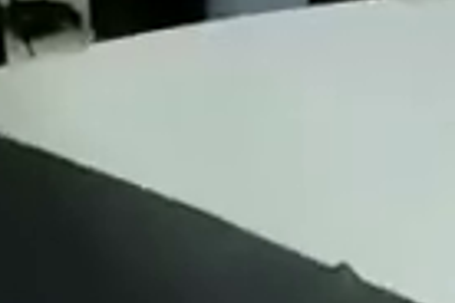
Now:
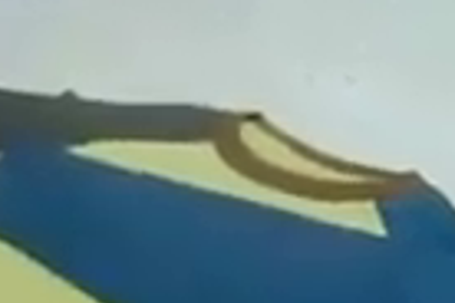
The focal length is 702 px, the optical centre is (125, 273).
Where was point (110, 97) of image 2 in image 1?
[409, 291]
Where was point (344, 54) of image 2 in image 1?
out of view
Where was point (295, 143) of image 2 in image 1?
out of view
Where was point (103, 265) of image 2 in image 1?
out of view
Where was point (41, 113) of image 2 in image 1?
out of view
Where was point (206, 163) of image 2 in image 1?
out of view
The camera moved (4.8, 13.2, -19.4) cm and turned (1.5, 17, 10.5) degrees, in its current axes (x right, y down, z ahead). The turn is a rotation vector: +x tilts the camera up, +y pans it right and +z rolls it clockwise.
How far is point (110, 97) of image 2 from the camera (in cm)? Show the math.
Match in image 1: (409, 291)
Lens distortion: too large to triangulate
Depth by eye ≈ 51.7 cm
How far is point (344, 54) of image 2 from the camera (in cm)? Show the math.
Match in image 1: out of view, so can't triangulate
Depth by eye ≈ 58.9 cm
